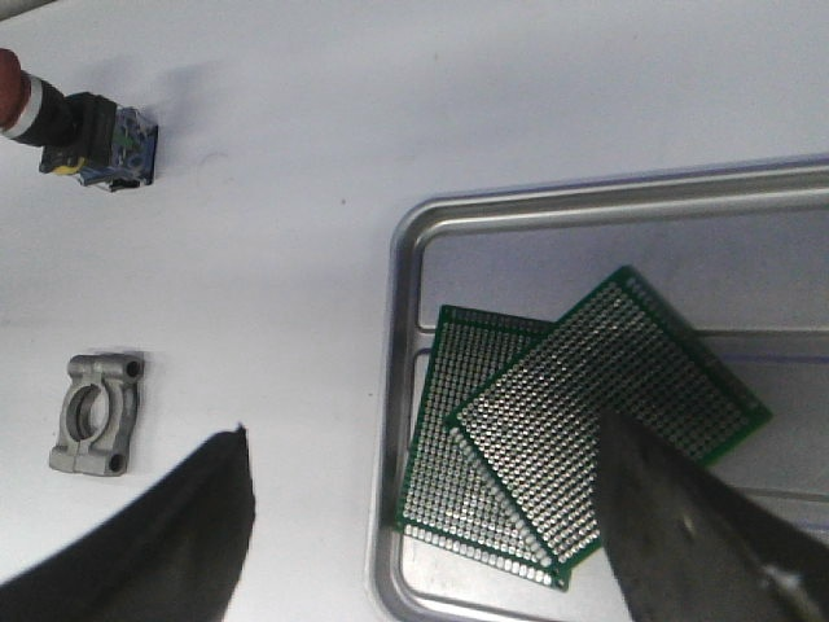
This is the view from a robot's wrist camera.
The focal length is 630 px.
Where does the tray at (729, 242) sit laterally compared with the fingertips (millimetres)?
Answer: 88 right
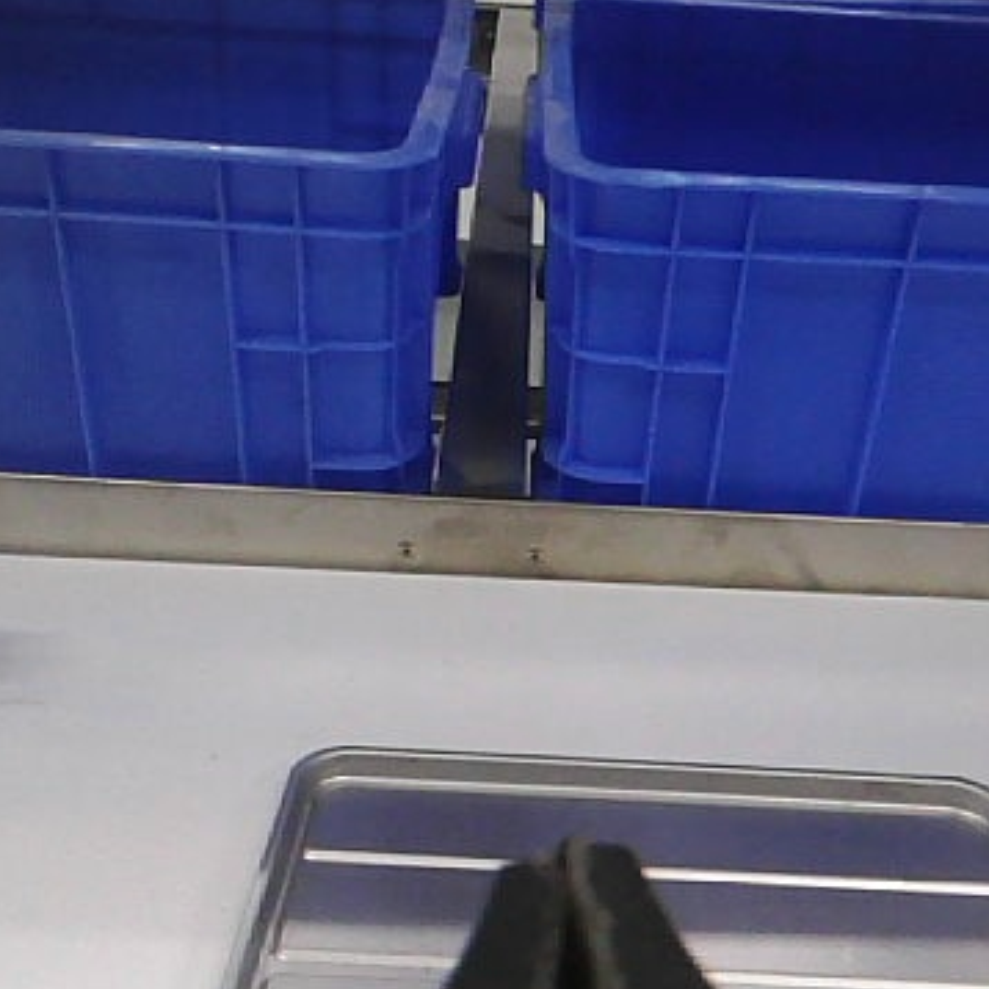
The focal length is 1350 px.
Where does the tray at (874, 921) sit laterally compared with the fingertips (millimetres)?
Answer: 92 right
